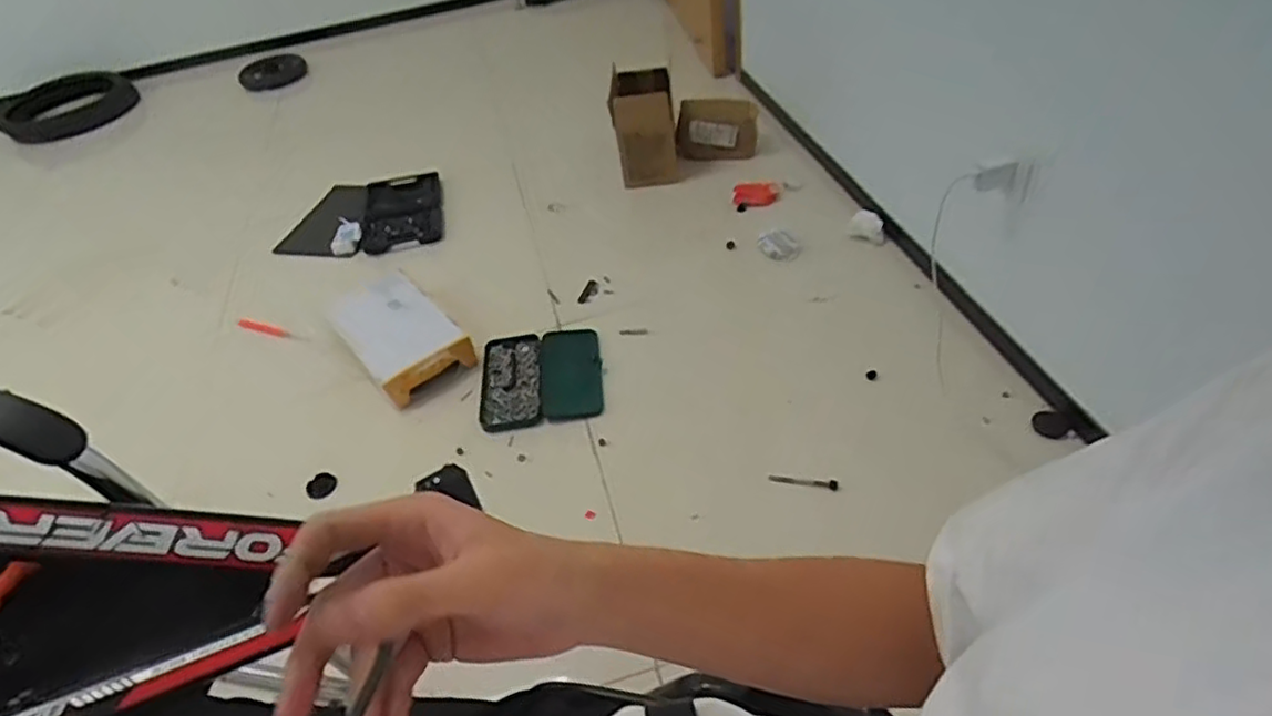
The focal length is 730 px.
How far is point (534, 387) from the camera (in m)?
1.469
